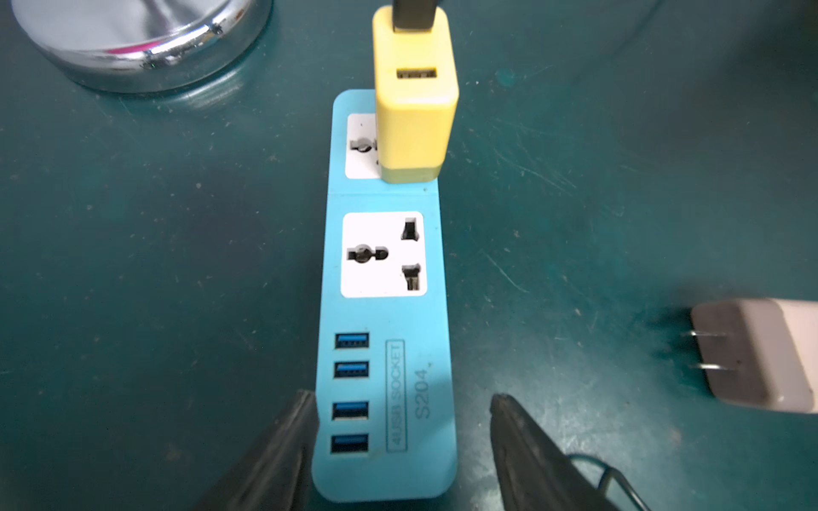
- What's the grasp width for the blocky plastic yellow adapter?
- Approx. 2.5 centimetres.
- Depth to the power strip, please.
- Approx. 8.8 centimetres.
